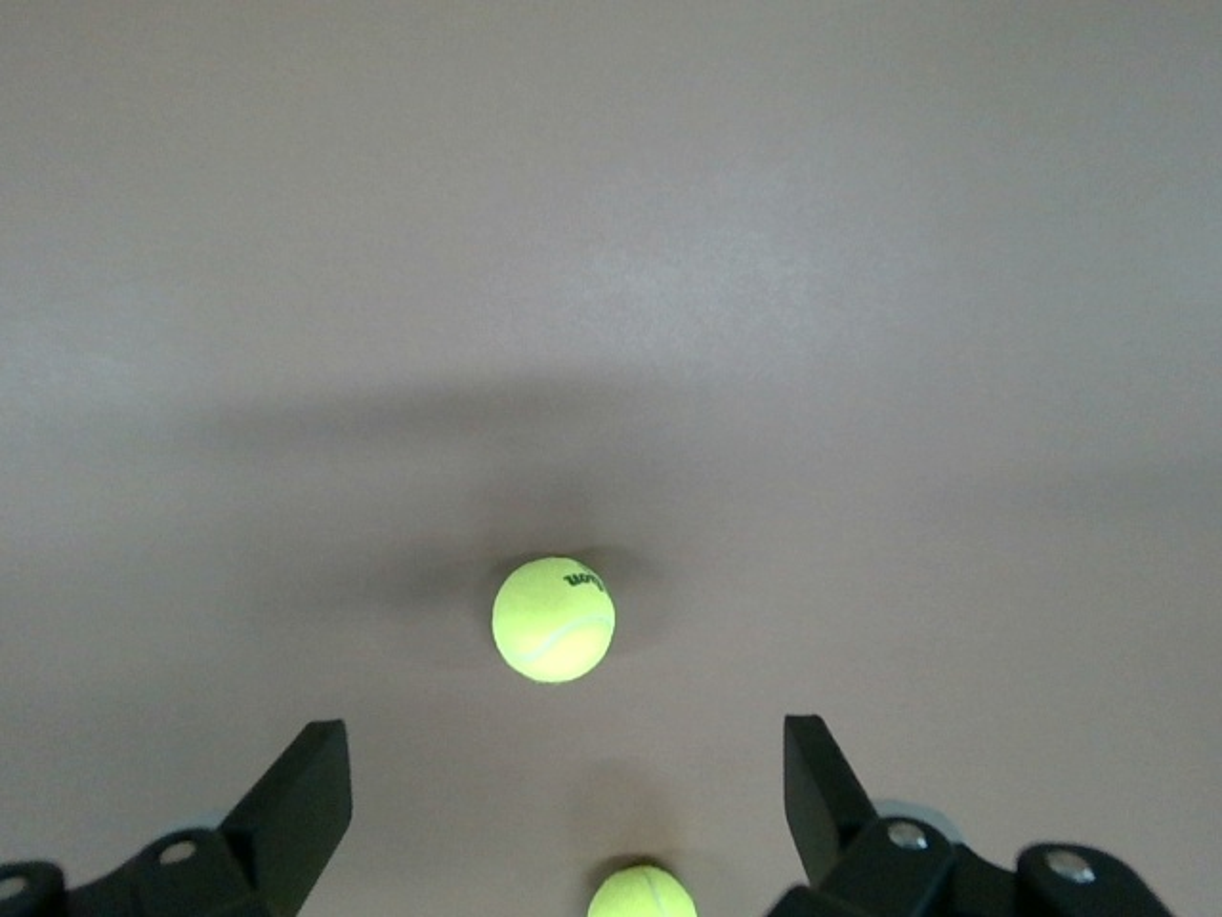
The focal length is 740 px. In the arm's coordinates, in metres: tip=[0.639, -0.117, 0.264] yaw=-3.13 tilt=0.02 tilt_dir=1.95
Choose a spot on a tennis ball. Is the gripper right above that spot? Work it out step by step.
Tennis ball: at (554, 612)
Spot straight below the gripper: (588, 501)
Error right in the image ≈ -0.018 m
Error up in the image ≈ -0.047 m
Image right, in the arm's axes = (cos(yaw), sin(yaw)) = (cos(-3.13), sin(-3.13)) = (-1.000, -0.012)
Image up, in the arm's axes = (-sin(yaw), cos(yaw)) = (0.012, -1.000)
Move = error right × image right + error up × image up = -0.018 × (-1.000, -0.012) + (-0.047) × (0.012, -1.000) = (0.017, 0.047) m
Target = tip + move = (0.639, -0.117) + (0.017, 0.047) = (0.656, -0.070) m
Distance to move = √(0.017² + 0.047²) = 0.050 m
Lined up (within 0.02 m)? 0.050 ≥ 0.02, so no
